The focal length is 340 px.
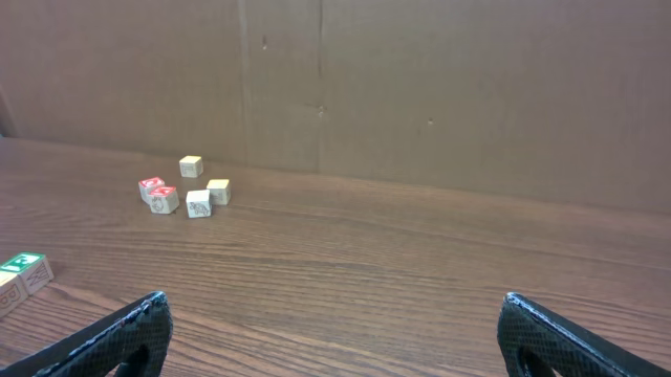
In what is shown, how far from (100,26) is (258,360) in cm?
70.3

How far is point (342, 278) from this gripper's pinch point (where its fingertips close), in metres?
0.299

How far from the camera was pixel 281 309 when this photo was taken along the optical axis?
339 mm

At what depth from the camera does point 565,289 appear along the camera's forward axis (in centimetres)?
37.7

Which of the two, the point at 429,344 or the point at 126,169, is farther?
the point at 126,169

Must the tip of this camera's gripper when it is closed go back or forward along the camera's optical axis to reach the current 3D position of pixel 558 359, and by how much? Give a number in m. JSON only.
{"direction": "back", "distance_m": 0.024}

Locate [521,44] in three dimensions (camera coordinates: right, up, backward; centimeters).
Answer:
(27.9, 21.0, -49.7)

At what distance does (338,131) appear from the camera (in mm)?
616

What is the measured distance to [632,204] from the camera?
0.551 meters

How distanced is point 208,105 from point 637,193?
2.498 feet

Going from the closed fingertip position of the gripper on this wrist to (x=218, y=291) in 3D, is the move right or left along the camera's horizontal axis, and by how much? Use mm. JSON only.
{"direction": "left", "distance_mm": 120}

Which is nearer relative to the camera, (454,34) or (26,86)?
(454,34)

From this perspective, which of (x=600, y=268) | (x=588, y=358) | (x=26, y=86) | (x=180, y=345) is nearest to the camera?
(x=588, y=358)

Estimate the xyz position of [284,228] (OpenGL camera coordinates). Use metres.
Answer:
(-0.066, -0.058, -0.474)

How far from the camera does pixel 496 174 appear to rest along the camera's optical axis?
1.913 feet

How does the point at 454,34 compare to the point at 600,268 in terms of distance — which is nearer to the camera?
the point at 600,268

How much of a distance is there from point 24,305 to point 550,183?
72.3 centimetres

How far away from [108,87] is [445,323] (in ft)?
2.528

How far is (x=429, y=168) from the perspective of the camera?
23.83 inches

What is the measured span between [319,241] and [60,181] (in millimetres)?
488

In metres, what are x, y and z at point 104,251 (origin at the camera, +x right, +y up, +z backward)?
(-0.281, -0.080, -0.415)

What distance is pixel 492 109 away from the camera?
0.543 m

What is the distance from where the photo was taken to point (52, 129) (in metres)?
0.802

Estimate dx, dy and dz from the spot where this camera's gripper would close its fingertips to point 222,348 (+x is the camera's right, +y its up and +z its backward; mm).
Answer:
(-96, -107, -202)

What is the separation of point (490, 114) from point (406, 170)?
0.539ft

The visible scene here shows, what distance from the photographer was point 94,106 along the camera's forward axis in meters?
0.739

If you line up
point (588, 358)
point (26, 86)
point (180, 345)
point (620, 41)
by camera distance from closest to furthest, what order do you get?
1. point (588, 358)
2. point (180, 345)
3. point (620, 41)
4. point (26, 86)
